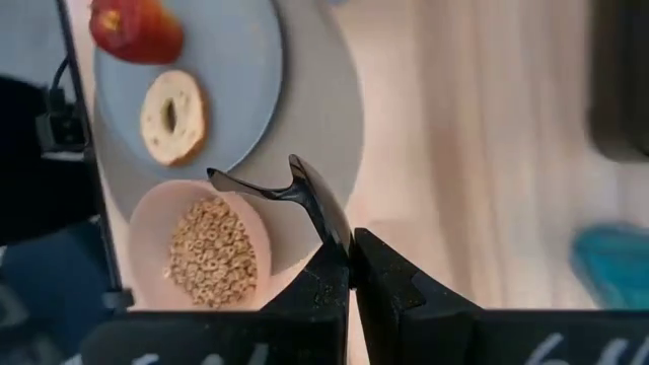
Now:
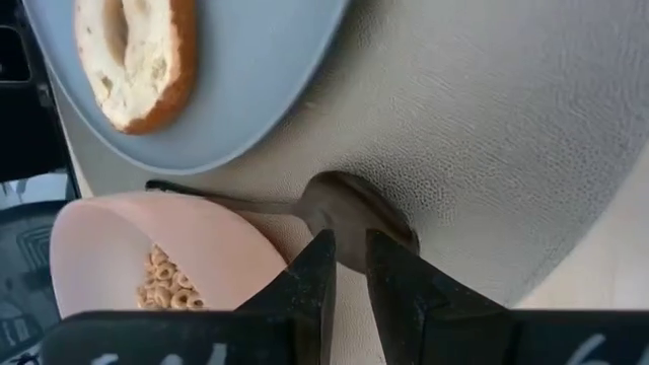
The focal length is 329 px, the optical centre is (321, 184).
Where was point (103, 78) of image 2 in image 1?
[154, 139]
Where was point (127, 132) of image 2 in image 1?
[170, 165]
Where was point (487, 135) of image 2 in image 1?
[323, 151]
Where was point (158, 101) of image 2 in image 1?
[190, 149]
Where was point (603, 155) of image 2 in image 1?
[354, 153]
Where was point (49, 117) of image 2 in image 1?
[89, 168]
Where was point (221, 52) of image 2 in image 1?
[221, 127]
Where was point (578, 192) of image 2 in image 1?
[350, 165]
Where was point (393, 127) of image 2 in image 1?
[293, 151]
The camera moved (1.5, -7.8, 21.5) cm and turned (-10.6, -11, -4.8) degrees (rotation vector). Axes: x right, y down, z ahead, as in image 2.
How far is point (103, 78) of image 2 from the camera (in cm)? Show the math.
Match in image 1: (154, 139)
Lens distortion: small
Without the rotation = (154, 139) rotated by (10.6, 11, 4.8) degrees = (228, 69)
Disparity in x = 228 - 103 = 125 px
Pixels from centre = 228 - 321 = -93 px
Depth = (focal length * move right - pixels from centre * move ahead) / disparity = (329 * 1.5 - (-93) * 21.5) / 125 = (493.5 - (-1999.5)) / 125 = 2493 / 125 = 19.9 cm
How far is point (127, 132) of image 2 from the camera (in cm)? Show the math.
Match in image 1: (170, 165)
Lens distortion: small
Without the rotation = (170, 165) rotated by (10.6, 11, 4.8) degrees = (242, 96)
Disparity in x = 242 - 127 = 115 px
Pixels from centre = 242 - 321 = -79 px
Depth = (focal length * move right - pixels from centre * move ahead) / disparity = (329 * 1.5 - (-79) * 21.5) / 115 = (493.5 - (-1698.5)) / 115 = 2192 / 115 = 19.1 cm
